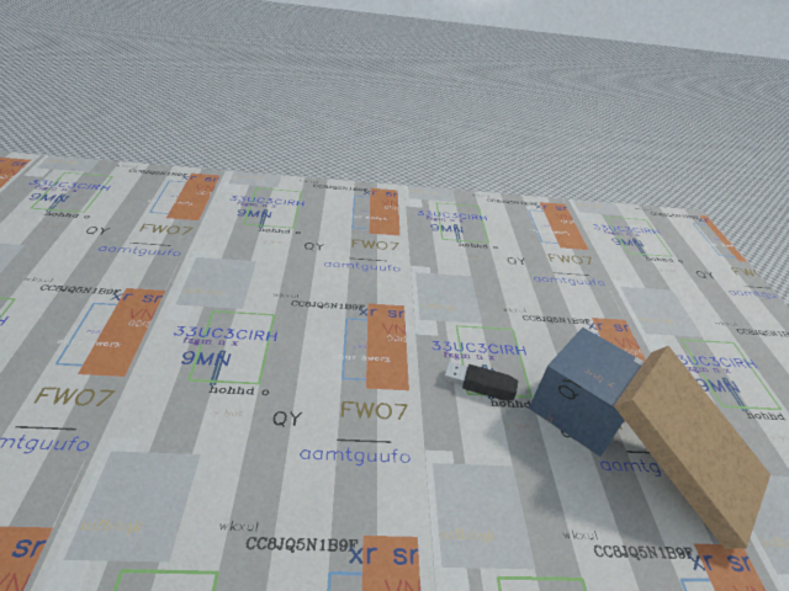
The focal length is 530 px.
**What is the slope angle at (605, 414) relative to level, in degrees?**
roughly 90°

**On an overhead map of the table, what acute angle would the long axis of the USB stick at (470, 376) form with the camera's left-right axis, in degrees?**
roughly 16°

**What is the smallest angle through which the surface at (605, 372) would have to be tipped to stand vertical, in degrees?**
roughly 90°

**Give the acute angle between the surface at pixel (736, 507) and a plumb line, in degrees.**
roughly 60°

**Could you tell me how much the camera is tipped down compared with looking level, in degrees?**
roughly 40°

